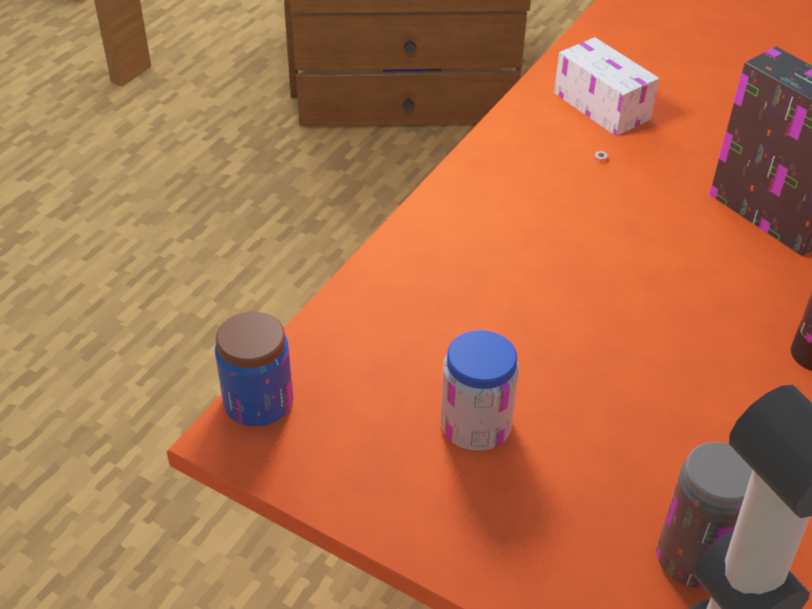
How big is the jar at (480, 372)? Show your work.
True size ≈ 13.3 cm
Edge pixels: (475, 450), (483, 330)
Apparent size = √((483 − 475)² + (450 − 330)²) = 120 px
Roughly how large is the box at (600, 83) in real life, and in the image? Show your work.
True size ≈ 16.2 cm
Edge pixels: (559, 57), (651, 116)
Apparent size = √((651 − 559)² + (116 − 57)²) = 109 px
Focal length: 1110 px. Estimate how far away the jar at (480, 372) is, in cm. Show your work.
Distance = focal length × true size ÷ apparent size = 1110 × 13.3 ÷ 120 = 123.0 cm
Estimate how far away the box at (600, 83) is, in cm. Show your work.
Distance = focal length × true size ÷ apparent size = 1110 × 16.2 ÷ 109 = 165.0 cm
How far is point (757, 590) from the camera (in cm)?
91.0
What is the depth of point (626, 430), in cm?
123.6
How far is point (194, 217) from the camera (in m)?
2.425
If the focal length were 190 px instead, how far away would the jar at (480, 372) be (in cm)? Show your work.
Distance = focal length × true size ÷ apparent size = 190 × 13.3 ÷ 120 = 21.1 cm
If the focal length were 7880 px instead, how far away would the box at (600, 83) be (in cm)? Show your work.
Distance = focal length × true size ÷ apparent size = 7880 × 16.2 ÷ 109 = 1171.2 cm
